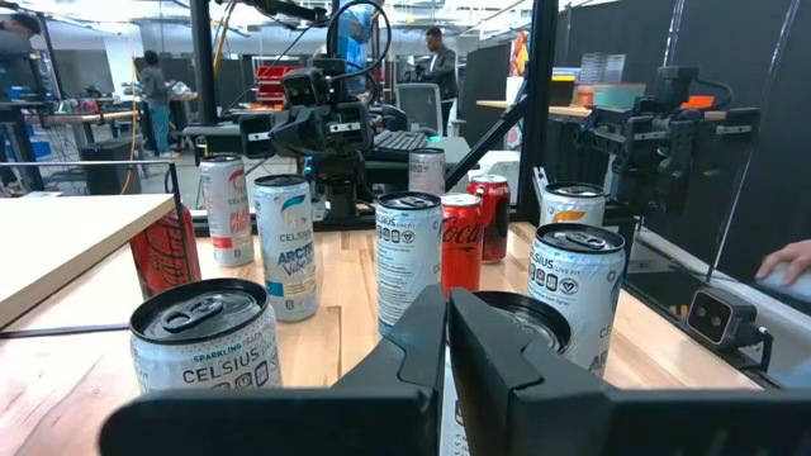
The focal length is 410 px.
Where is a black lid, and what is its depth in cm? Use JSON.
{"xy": [578, 238], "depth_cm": 25.8}
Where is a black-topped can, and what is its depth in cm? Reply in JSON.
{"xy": [204, 346], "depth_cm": 15.2}
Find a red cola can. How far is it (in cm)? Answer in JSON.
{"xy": [167, 264], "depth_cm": 46.0}
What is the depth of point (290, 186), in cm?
41.2
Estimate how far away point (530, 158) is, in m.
0.787
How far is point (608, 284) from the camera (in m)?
0.245
